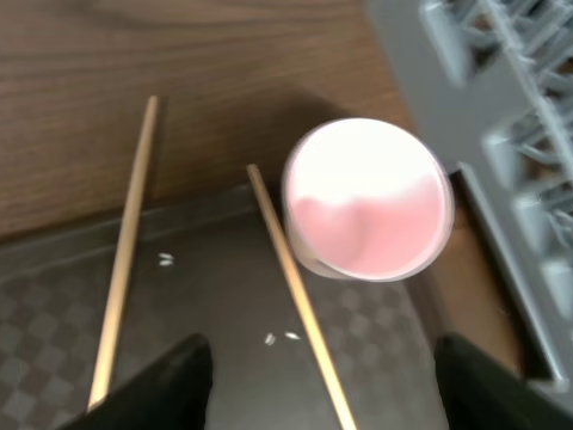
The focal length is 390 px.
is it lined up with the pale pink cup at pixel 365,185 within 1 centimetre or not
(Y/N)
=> N
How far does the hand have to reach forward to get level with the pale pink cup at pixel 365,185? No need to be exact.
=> Approximately 14 centimetres.
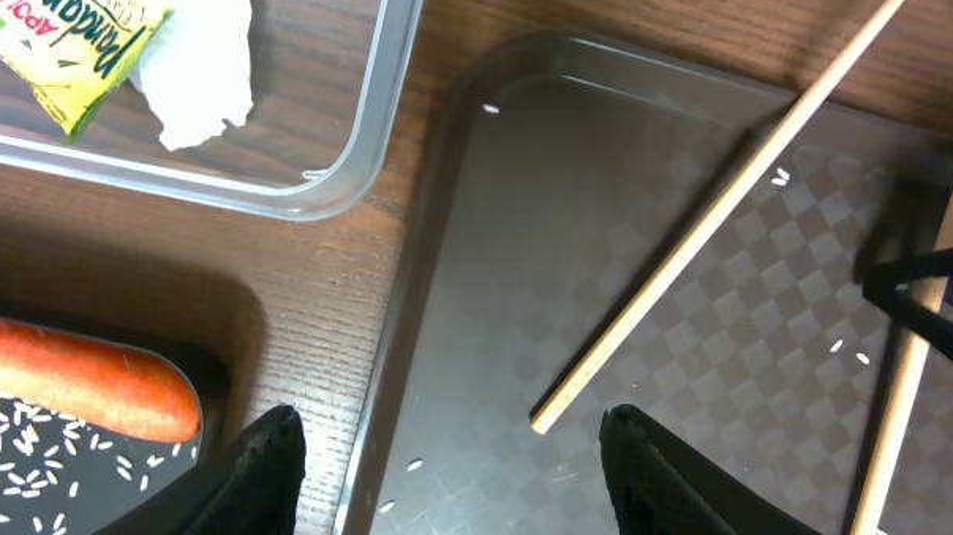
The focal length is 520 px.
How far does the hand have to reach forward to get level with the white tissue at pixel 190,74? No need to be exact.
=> Approximately 12 centimetres.
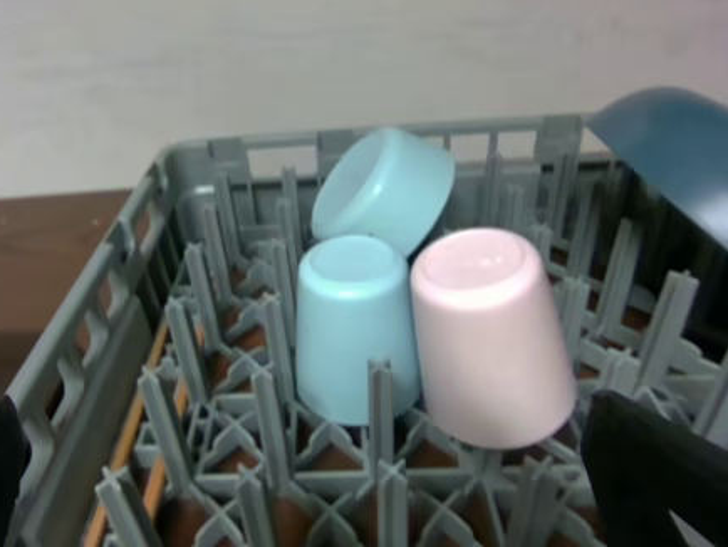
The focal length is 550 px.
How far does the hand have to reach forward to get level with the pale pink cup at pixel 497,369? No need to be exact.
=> Approximately 12 centimetres.
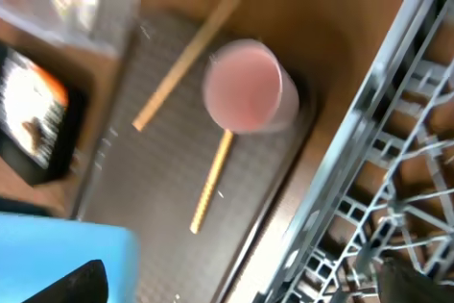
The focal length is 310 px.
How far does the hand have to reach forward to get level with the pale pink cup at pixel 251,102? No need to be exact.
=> Approximately 25 centimetres.
